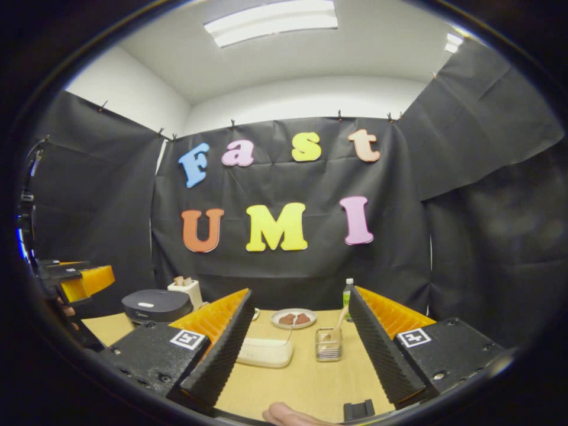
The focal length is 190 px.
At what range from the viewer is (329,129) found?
122.6cm

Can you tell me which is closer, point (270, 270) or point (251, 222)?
point (270, 270)

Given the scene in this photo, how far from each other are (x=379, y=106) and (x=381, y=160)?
1.041 meters

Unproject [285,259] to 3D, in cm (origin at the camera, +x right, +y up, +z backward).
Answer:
(0.6, -30.3, -106.5)

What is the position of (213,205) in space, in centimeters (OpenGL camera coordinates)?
(-46.7, 6.1, -120.7)

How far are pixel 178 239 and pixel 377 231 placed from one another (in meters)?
1.285

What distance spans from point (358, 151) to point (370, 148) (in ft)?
0.320

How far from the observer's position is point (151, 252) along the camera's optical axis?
1118 mm

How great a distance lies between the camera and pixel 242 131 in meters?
1.314

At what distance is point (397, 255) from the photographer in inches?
37.46

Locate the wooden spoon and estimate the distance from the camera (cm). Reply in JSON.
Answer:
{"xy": [339, 322], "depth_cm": 46.1}

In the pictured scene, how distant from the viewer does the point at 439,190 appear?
79.6cm

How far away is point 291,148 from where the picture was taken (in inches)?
48.16

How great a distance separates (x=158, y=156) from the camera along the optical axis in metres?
1.269

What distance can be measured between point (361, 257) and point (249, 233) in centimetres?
68.2

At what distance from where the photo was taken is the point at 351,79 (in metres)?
1.698

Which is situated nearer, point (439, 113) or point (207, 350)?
point (207, 350)

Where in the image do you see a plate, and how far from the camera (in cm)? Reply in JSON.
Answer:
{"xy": [294, 318], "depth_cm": 74.5}

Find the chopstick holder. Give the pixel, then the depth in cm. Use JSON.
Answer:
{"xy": [328, 345], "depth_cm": 38.7}

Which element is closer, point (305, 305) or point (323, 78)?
point (305, 305)
